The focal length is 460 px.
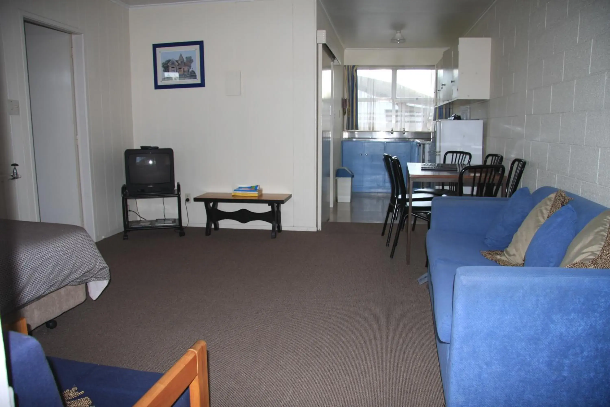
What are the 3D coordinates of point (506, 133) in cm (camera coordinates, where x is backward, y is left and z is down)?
(-435, -190, -66)

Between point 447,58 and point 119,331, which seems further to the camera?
point 447,58

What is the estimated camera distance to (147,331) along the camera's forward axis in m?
2.60

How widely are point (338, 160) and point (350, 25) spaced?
208cm

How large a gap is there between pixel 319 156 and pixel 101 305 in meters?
2.92

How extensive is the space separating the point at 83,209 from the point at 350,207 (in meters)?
3.54

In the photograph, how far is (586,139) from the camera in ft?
8.90

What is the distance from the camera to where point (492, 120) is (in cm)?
486

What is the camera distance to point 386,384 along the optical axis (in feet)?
6.75

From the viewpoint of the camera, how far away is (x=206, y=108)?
16.9 feet

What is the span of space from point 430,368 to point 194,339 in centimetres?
123

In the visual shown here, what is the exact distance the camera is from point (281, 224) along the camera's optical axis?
5.22m

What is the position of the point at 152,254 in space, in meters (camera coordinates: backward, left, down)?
(-4.18, 1.39, 0.46)

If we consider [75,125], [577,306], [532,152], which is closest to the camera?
[577,306]

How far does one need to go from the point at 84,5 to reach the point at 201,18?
1169 millimetres

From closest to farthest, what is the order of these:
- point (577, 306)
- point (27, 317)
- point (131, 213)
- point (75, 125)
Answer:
point (577, 306), point (27, 317), point (75, 125), point (131, 213)

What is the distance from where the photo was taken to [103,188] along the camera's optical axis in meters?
4.79

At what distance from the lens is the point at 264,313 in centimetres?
285

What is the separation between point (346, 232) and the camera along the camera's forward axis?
5.02 meters

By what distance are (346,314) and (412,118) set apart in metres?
6.28

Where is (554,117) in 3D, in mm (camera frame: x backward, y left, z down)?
(-3199, -1734, -594)

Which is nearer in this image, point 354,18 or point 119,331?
point 119,331
